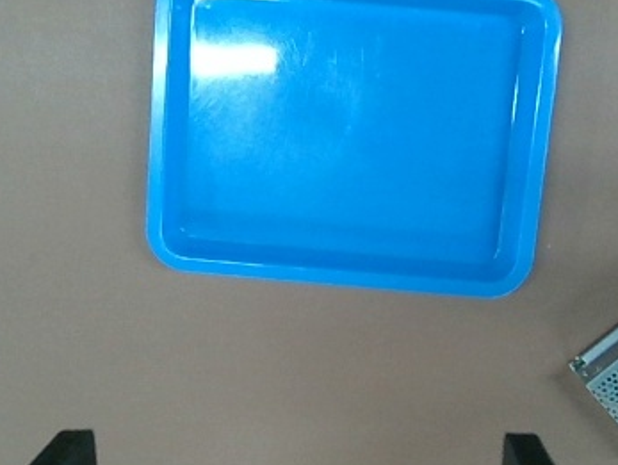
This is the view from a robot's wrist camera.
Input: For this image, is the spot at (451, 82) less than 40 centimetres away from the camera?
Output: No.
Input: i need the depth for the spot at (107, 177)
Measure in cm.
Output: 61.8
Input: Between the spot at (501, 319) and the spot at (531, 462), which is further from where the shot was taken?
Output: spot at (501, 319)
Input: how far away is the spot at (430, 444) from the spot at (451, 82)
Measure in cm.
Output: 33.5
